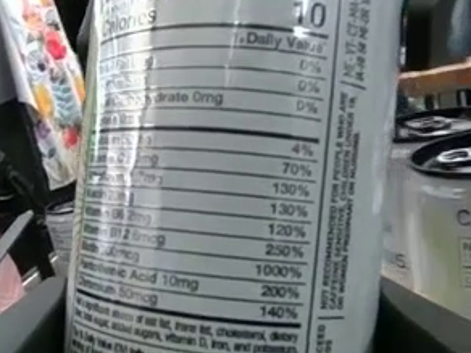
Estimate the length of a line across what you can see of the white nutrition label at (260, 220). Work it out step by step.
True span ~ 4.5 cm
Edge pixels: (75, 204), (381, 231)
Apparent span = sqrt((381 - 75)**2 + (231 - 204)**2) = 307 px
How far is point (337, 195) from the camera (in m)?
0.069
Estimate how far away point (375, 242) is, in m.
0.075
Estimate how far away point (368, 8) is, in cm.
6.9
